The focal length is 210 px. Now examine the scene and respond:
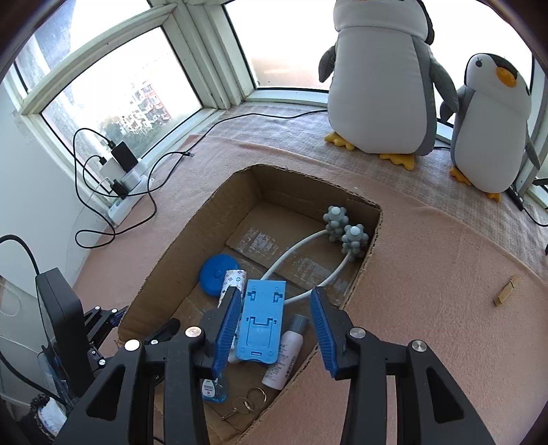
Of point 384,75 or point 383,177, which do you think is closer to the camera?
point 384,75

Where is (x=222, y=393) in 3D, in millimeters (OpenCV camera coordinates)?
(-50, 147, 157)

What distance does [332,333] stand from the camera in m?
0.079

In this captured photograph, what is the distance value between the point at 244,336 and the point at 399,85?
1.081 ft

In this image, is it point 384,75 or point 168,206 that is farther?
point 168,206

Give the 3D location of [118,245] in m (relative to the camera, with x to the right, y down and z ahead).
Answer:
(-0.311, 0.015, 0.336)

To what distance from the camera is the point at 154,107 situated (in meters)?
0.400

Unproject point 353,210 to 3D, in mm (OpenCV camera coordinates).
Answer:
(72, -26, 186)

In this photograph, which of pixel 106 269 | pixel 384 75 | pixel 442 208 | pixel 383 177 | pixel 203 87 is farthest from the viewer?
pixel 203 87

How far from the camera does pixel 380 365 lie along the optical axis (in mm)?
57

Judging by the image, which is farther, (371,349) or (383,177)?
(383,177)

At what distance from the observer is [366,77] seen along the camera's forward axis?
193 mm

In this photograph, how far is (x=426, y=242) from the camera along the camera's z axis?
0.650ft

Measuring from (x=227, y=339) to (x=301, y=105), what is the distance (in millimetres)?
484

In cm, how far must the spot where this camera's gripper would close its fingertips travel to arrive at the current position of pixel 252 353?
7.1

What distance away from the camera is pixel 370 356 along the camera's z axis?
2.45 inches

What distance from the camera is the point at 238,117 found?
45.8 cm

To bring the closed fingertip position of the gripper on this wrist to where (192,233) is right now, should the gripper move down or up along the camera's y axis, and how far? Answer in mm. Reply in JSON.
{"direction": "up", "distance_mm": 42}

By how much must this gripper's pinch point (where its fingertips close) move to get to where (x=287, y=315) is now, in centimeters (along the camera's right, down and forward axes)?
(1.1, 3.9, 6.9)

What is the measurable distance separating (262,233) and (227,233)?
0.044 metres

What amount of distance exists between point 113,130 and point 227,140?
295mm

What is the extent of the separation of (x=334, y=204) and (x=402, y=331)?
0.145 metres

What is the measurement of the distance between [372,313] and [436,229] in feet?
0.432

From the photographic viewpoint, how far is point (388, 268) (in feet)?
0.651

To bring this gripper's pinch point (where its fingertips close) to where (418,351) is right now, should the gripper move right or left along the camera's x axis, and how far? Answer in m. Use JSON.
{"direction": "right", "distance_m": 0.055}

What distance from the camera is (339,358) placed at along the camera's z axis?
6.7cm

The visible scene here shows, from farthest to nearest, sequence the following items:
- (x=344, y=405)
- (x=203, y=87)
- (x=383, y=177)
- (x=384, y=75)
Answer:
(x=203, y=87) > (x=383, y=177) > (x=384, y=75) > (x=344, y=405)
